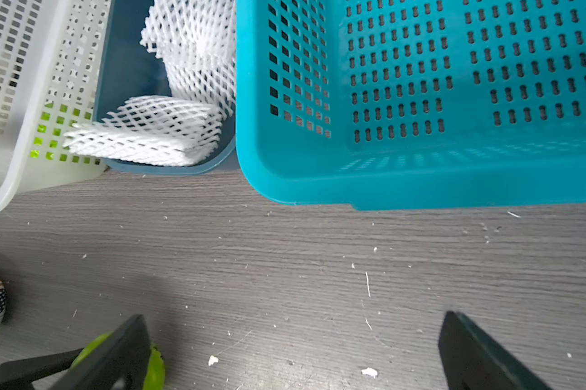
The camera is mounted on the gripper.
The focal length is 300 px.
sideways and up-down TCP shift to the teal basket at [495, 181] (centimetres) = 7.5 to the right, 2.5 up
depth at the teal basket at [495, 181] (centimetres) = 12.0
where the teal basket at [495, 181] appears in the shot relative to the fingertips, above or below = above
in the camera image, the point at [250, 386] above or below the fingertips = below
